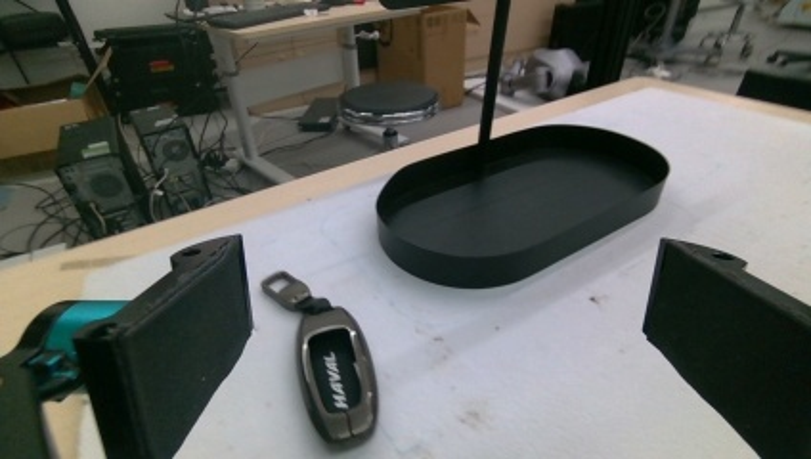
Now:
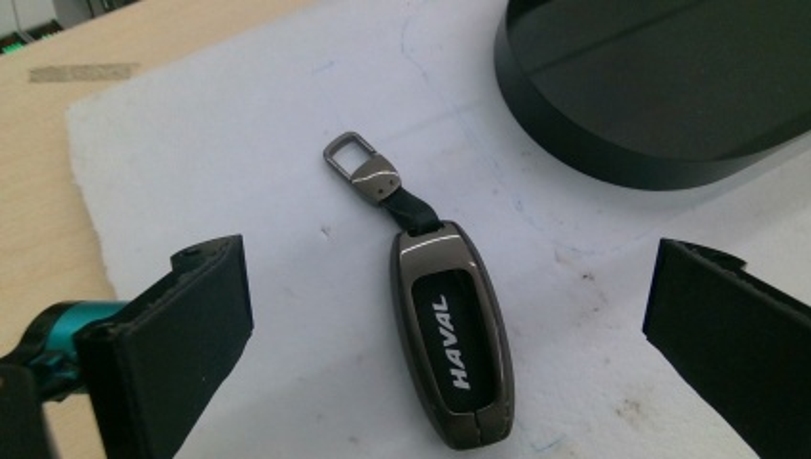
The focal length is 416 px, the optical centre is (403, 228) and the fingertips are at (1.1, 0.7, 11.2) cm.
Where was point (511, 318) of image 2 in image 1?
[382, 366]
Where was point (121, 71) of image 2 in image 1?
[129, 259]
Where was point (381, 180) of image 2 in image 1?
[297, 290]
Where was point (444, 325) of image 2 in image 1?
[331, 368]
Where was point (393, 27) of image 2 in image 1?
[315, 221]
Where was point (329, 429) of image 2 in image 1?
[239, 455]
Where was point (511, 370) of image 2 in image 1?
[377, 390]
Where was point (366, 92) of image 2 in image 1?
[295, 252]
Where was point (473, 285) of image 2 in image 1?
[349, 336]
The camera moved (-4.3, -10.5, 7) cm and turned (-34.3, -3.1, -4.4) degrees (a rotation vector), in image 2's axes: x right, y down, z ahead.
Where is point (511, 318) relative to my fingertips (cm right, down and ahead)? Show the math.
In image 1: (382, 366)
Lens distortion: small
Without the rotation = (382, 366) rotated by (34.3, 3.1, 4.4) degrees = (405, 108)
Shift in y = 108 − 318 = -210 px
Pixels from centre = 108 − 228 = -120 px
Depth = (focal length × move down − pixels from centre × move ahead) ÷ shift = (416 × (-10.5) − (-120) × 7) ÷ (-210) = (-4368 − (-840)) ÷ (-210) = -3528 ÷ (-210) = 16.8 cm
Right of the camera = (x − centre x) × depth ÷ focal length = (511 − 403) × 16.8 ÷ 416 = 4.4 cm
Down from the camera = (y − centre y) × depth ÷ focal length = (318 − 228) × 16.8 ÷ 416 = 3.6 cm
Offset = (right, down, depth) − fingertips = (4.4, 3.6, 16.8) − (1.1, 0.7, 11.2) = (3.3, 2.9, 5.6) cm
Would closing now pinch that exact spot? no
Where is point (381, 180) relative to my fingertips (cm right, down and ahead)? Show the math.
In image 1: (297, 290)
Lens distortion: small
Without the rotation = (297, 290) rotated by (34.3, 3.1, 4.4) degrees = (317, 19)
Shift in y = 19 − 180 = -161 px
Pixels from centre = 19 − 228 = -209 px
Depth = (focal length × move down − pixels from centre × move ahead) ÷ shift = (416 × (-10.5) − (-209) × 7) ÷ (-161) = (-4368 − (-1463)) ÷ (-161) = -2905 ÷ (-161) = 18.0 cm
Right of the camera = (x − centre x) × depth ÷ focal length = (381 − 403) × 18.0 ÷ 416 = -1.0 cm
Down from the camera = (y − centre y) × depth ÷ focal length = (180 − 228) × 18.0 ÷ 416 = -2.1 cm
Offset = (right, down, depth) − fingertips = (-1.0, -2.1, 18.0) − (1.1, 0.7, 11.2) = (-2.1, -2.8, 6.8) cm
Would closing now pinch that exact spot? no
